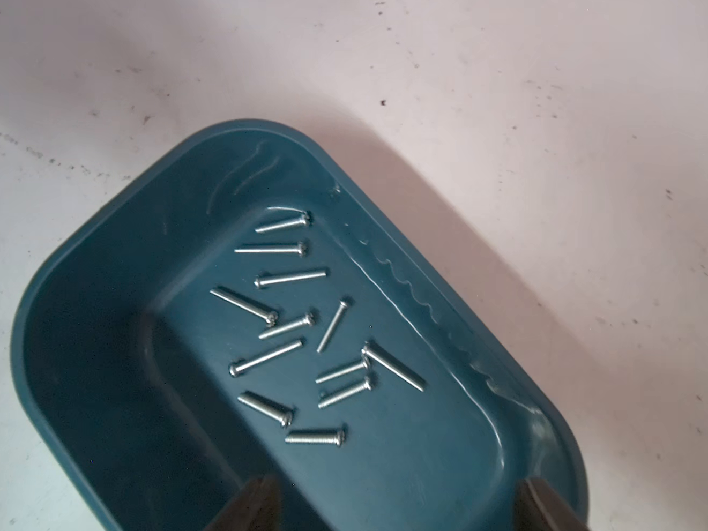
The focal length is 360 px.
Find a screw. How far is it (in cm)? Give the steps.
Pixel: (240, 367)
Endpoints: (229, 371), (302, 345)
Span in pixels = sqrt((302 - 229)^2 + (371 - 345)^2) = 77 px
Physical span: about 4.4 cm
Depth = focal length * physical span / span in pixels = 360 * 4.4 / 77 = 20.6 cm
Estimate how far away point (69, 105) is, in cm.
23.5
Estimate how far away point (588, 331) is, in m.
0.227
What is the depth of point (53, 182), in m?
0.228
